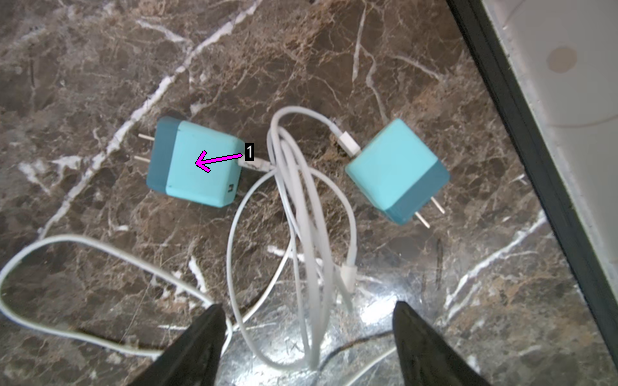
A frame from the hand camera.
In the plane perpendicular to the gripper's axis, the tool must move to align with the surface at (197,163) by 64mm to the left and 46mm up.
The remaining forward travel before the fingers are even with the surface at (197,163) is 55mm.
